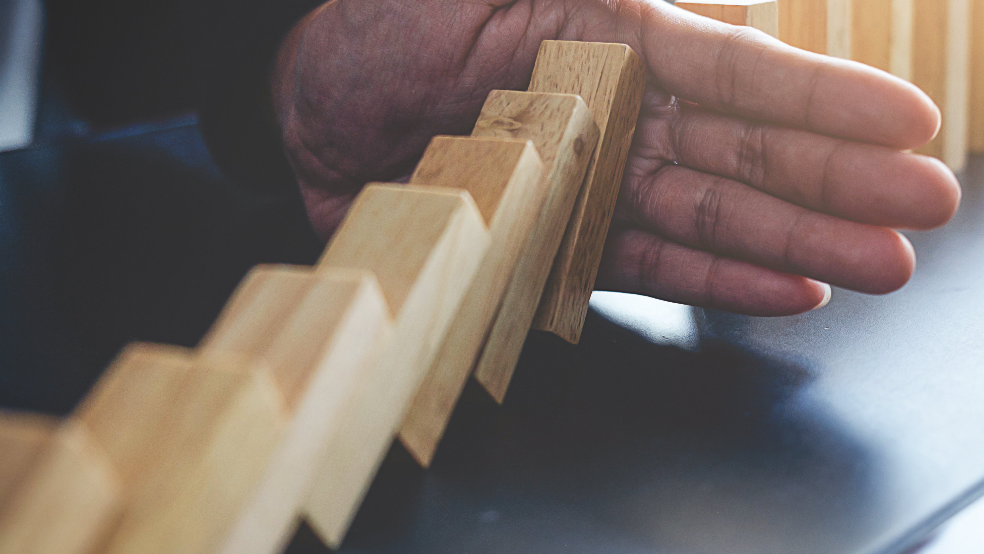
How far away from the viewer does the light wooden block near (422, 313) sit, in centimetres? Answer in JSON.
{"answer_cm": 23.2}
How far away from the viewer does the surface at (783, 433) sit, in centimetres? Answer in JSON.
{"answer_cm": 25.8}
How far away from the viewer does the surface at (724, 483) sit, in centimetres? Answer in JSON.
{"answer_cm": 24.4}
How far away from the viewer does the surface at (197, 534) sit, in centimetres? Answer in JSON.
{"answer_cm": 19.6}
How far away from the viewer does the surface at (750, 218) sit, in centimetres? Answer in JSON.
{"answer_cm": 31.1}
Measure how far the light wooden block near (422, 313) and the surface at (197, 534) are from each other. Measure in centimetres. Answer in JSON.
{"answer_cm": 5.9}
